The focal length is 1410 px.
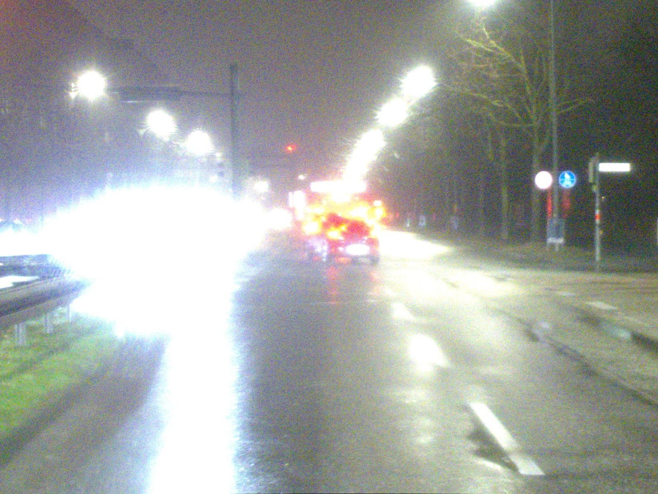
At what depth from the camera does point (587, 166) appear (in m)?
52.5

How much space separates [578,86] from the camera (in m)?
56.2

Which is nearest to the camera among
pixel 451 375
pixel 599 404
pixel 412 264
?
pixel 599 404

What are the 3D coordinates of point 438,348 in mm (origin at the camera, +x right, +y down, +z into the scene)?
(1234, 1139, 15909)

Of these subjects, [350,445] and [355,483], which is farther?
[350,445]

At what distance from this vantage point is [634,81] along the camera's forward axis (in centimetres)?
5346

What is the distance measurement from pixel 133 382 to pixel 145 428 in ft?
8.58

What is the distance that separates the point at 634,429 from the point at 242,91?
35819 millimetres

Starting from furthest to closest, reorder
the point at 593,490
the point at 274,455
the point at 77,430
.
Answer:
the point at 77,430, the point at 274,455, the point at 593,490

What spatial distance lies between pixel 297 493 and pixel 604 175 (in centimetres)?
4585

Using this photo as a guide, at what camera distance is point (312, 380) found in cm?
1319

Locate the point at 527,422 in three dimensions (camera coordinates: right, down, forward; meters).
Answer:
(1.51, 1.33, 10.75)

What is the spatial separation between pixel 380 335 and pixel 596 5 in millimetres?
40731

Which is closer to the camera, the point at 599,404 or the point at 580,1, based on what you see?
the point at 599,404

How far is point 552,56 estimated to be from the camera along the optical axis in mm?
58484

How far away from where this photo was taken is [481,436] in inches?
396

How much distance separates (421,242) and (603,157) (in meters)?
13.1

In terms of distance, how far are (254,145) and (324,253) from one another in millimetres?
3820

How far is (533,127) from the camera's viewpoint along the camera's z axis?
57.2m

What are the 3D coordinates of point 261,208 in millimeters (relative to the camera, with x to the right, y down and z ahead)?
(-2016, -1154, 42331)

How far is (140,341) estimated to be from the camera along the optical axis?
15.5 m

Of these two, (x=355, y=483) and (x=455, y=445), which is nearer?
(x=355, y=483)

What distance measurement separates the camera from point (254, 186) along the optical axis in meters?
42.3
